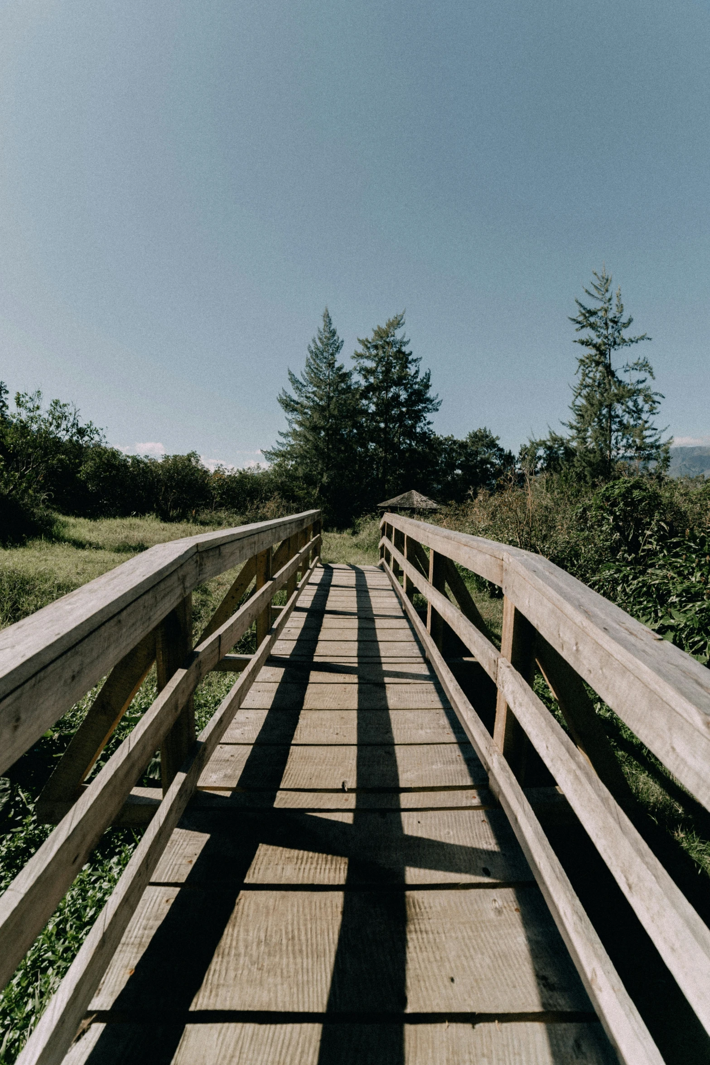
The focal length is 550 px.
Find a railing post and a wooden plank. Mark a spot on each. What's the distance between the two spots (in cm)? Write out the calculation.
Railing post: at (166, 668), depth ≈ 192.8 cm
Wooden plank: at (376, 942), depth ≈ 158.1 cm
Difference in the image plane ≈ 101.5 cm
Depth difference = 192.8 - 158.1 = 34.7 cm
Distance = √(difference in the image plane² + depth difference²) = √(101.5² + 34.7²) = 107.3 cm
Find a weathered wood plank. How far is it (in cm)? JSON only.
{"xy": [343, 846], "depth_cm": 194.5}
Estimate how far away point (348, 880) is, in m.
1.798
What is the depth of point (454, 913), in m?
1.676
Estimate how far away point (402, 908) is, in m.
1.697
